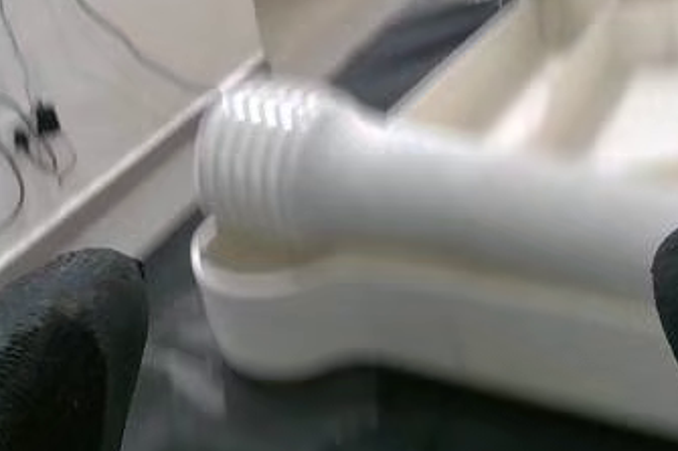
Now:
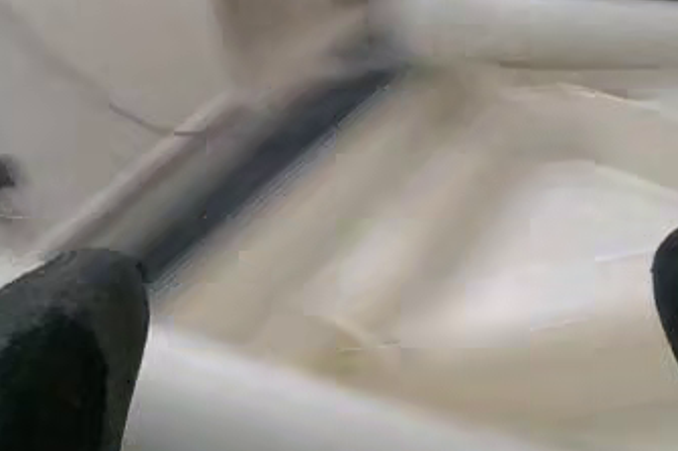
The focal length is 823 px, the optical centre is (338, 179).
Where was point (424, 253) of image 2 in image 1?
[556, 138]
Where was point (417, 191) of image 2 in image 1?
[539, 91]
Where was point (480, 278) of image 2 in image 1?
[610, 156]
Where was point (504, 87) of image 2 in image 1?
[609, 6]
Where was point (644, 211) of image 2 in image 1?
out of view
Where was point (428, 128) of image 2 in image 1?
[541, 40]
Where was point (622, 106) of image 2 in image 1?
out of view
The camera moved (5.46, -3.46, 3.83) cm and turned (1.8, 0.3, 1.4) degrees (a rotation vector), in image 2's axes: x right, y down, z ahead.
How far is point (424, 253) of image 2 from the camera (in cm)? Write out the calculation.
In image 1: (556, 138)
Lens distortion: small
Without the rotation = (556, 138) rotated by (-1.8, -0.3, -1.4) degrees = (550, 159)
Shift in x = 550 - 424 = 126 px
Pixels from centre = 550 - 338 = 212 px
Depth = (focal length * move right - pixels from centre * move ahead) / shift = (823 * 5.46 - 212 * 3.83) / 126 = (4493.58 - 811.96) / 126 = 3681.62 / 126 = 29.2 cm
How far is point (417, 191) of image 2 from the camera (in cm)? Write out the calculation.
In image 1: (539, 91)
Lens distortion: small
Without the rotation = (539, 91) rotated by (-1.8, -0.3, -1.4) degrees = (532, 112)
Shift in x = 532 - 417 = 115 px
Pixels from centre = 532 - 338 = 194 px
Depth = (focal length * move right - pixels from centre * move ahead) / shift = (823 * 5.46 - 194 * 3.83) / 115 = (4493.58 - 743.02) / 115 = 3750.56 / 115 = 32.6 cm
